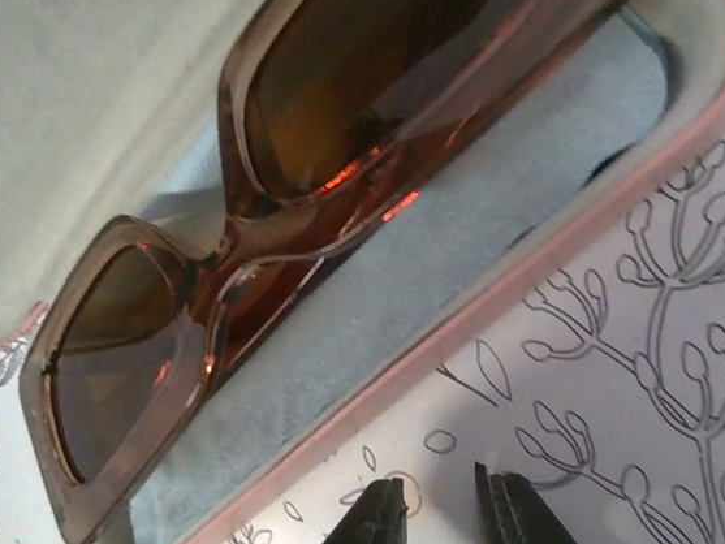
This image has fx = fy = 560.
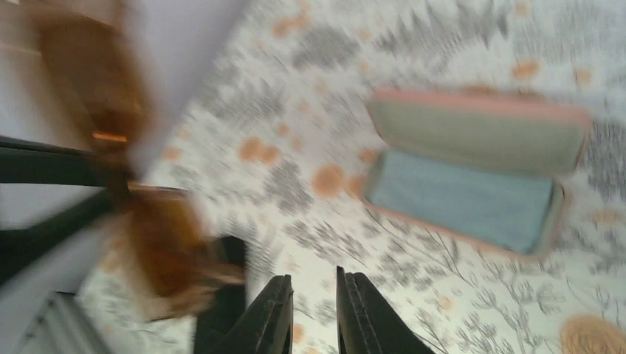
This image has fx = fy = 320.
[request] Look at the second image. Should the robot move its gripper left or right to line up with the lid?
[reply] right
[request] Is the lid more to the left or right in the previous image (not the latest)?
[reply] left
